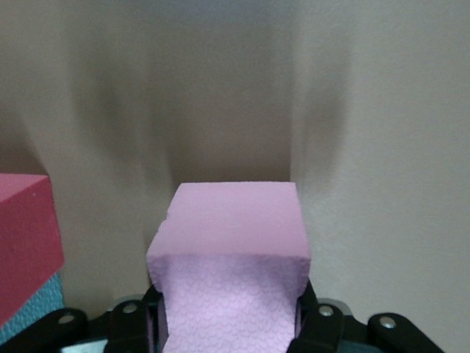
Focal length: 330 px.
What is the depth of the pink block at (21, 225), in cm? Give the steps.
True size ≈ 7.1 cm
Endpoints: (21, 175), (21, 307)
Size in the image = 307 - 175 = 132 px
Distance = focal length * true size / size in the image = 330 * 7.1 / 132 = 17.8 cm
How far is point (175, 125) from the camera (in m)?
0.180
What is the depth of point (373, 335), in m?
0.106
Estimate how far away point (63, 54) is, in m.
0.171
